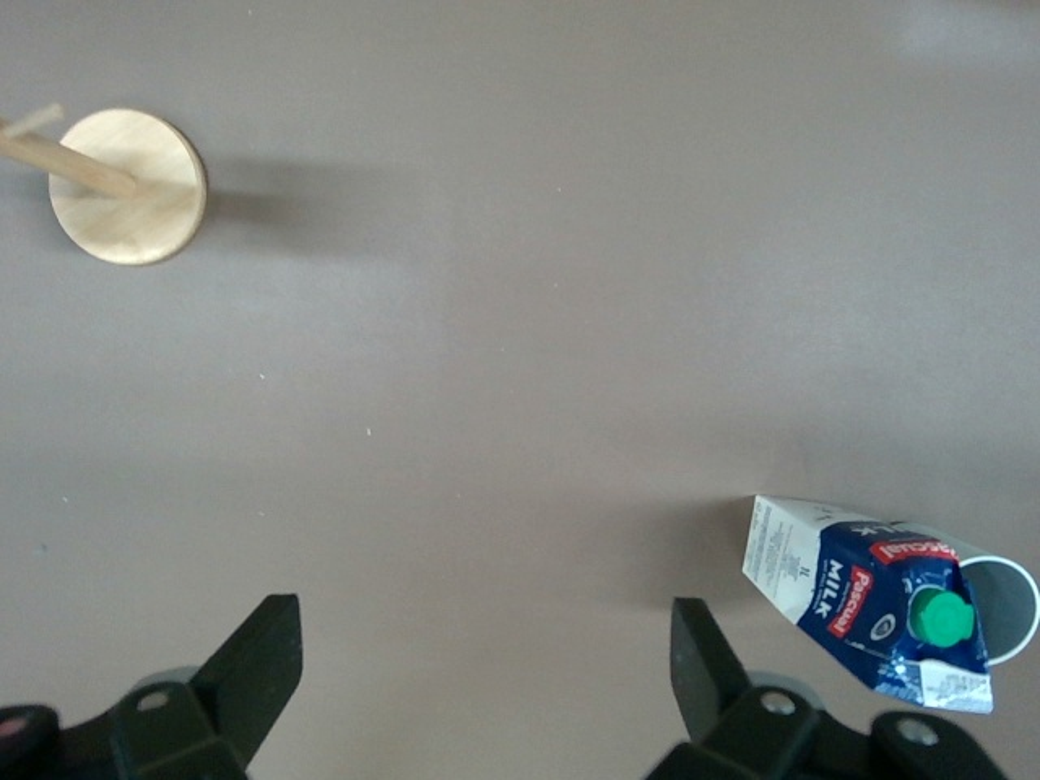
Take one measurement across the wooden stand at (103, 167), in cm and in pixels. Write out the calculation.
Physical size: about 11.9 cm
Endpoints: (97, 114), (114, 263)
Size in the image = sqrt((114 - 97)^2 + (263 - 114)^2) = 150 px
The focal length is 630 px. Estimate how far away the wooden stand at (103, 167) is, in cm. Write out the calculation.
Depth = focal length * physical size / size in the image = 630 * 11.9 / 150 = 50.0 cm
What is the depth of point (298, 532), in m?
0.547
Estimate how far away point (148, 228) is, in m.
0.514
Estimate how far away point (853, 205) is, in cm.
52.1
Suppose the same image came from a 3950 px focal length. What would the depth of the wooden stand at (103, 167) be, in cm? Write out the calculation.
Depth = focal length * physical size / size in the image = 3950 * 11.9 / 150 = 313.4 cm
